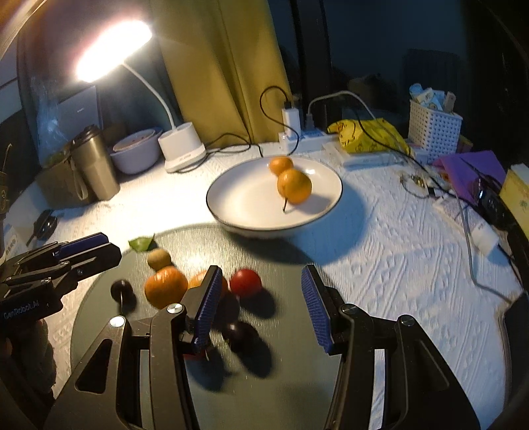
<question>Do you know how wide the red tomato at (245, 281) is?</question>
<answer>2.8 cm</answer>
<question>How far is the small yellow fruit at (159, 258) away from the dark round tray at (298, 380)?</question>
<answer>18.0 cm</answer>
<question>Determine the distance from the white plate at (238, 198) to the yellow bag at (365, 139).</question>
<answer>23.2 cm</answer>
